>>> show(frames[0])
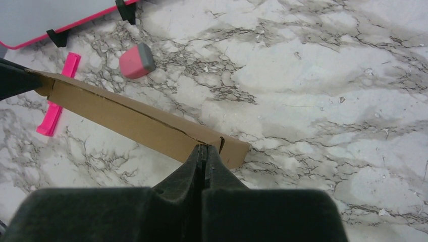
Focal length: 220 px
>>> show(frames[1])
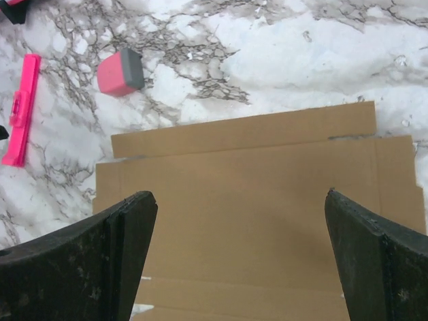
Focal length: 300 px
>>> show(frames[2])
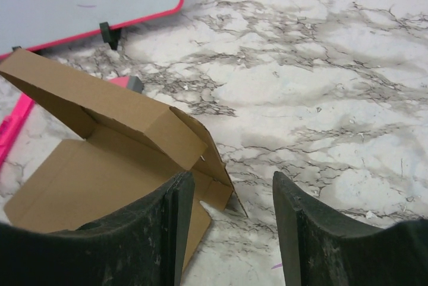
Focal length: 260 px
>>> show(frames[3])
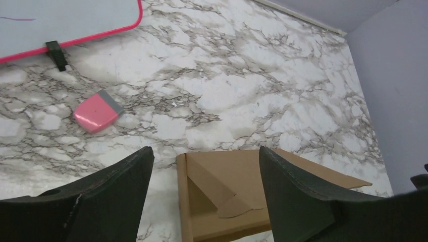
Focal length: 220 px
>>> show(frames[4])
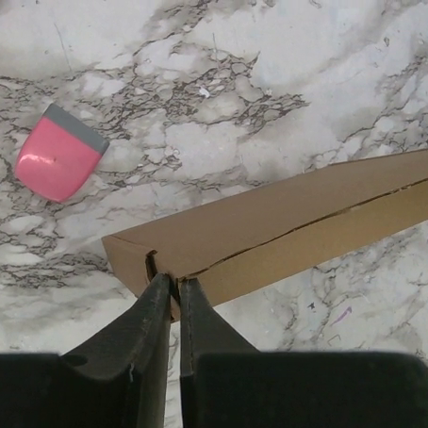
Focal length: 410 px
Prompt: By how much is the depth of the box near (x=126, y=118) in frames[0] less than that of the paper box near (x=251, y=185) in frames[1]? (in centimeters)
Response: 9.4 centimetres

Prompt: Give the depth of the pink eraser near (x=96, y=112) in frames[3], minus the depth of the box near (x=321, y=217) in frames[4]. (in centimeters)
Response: 10.3 centimetres

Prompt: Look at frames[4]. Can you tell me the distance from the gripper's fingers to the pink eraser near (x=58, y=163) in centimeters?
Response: 14.0 centimetres

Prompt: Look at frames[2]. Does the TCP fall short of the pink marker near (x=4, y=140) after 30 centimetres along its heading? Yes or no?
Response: no

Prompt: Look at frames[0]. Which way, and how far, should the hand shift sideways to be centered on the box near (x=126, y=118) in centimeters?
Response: 7.2 centimetres to the left

